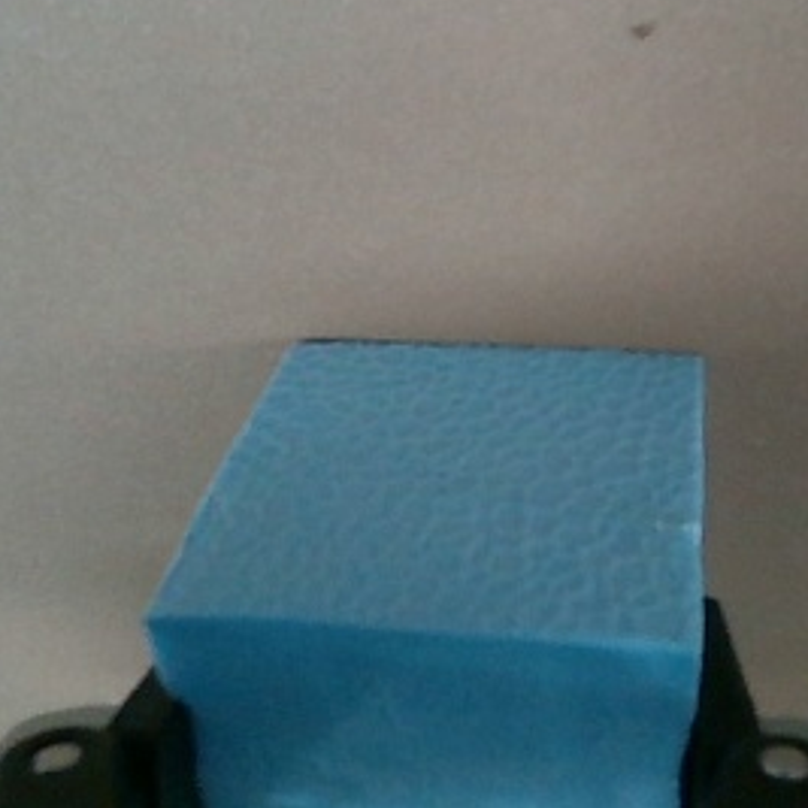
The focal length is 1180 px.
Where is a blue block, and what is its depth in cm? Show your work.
Location: (425, 621)
Opposite edges: (155, 655), (697, 655)
Size in the image = 697 - 155 = 542 px
Actual size ≈ 5.7 cm
Distance = focal length × actual size / size in the image = 1180 × 5.7 / 542 = 12.4 cm
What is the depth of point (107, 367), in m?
0.17
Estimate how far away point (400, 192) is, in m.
0.15
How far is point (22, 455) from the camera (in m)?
0.18
